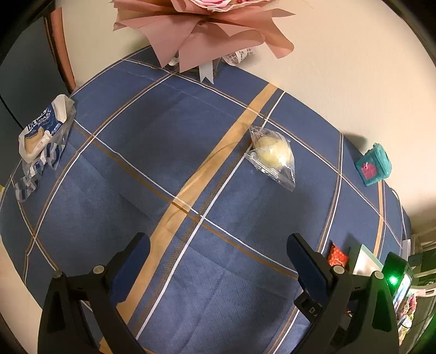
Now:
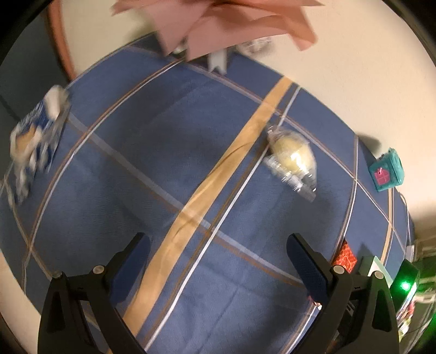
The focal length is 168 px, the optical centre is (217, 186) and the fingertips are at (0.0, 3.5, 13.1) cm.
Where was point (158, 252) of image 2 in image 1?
[152, 236]
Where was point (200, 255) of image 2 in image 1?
[190, 238]
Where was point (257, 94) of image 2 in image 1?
[242, 101]
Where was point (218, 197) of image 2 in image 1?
[204, 189]
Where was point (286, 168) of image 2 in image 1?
[266, 162]
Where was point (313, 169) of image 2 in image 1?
[291, 162]
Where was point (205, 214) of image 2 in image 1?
[193, 204]
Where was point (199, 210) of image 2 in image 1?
[188, 201]
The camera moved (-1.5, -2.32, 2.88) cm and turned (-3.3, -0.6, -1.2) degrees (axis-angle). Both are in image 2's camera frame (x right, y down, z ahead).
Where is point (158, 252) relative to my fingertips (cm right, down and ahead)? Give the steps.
Match in image 1: (152, 236)
Lens distortion: large, but it mostly cancels out here
With the camera's turn undone = (152, 236) rotated by (3.3, 0.6, 1.2) degrees = (154, 224)
Shift in y = 224 - 252 = -28 px
Pixels from centre = 224 - 186 = 38 px
Depth = (focal length * move down - pixels from centre * move ahead) / shift = (168 * (-2.32) - 38 * 2.88) / (-28) = (-389.76 - 109.44) / (-28) = -499.2 / (-28) = 17.8 cm
Right of the camera ≈ -6.9 cm
Down from the camera ≈ 7.6 cm
Offset = (right, down, depth) - fingertips = (-6.9, 7.6, 17.8) - (0.0, 3.5, 13.1) = (-6.9, 4.1, 4.7) cm
Is that point where the fingertips would close? no
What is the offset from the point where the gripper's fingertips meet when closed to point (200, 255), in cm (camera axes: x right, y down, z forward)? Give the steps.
Match in image 1: (190, 238)
Lens distortion: small
With the camera's turn undone = (190, 238) rotated by (3.3, 0.6, 1.2) degrees = (191, 227)
Shift in y = 227 - 255 = -28 px
Pixels from centre = 227 - 186 = 41 px
Depth = (focal length * move down - pixels from centre * move ahead) / shift = (168 * (-2.32) - 41 * 2.88) / (-28) = (-389.76 - 118.08) / (-28) = -507.84 / (-28) = 18.1 cm
Right of the camera ≈ -1.9 cm
Down from the camera ≈ 7.8 cm
Offset = (right, down, depth) - fingertips = (-1.9, 7.8, 18.1) - (0.0, 3.5, 13.1) = (-1.9, 4.3, 5.0) cm
Is that point where the fingertips would close? no
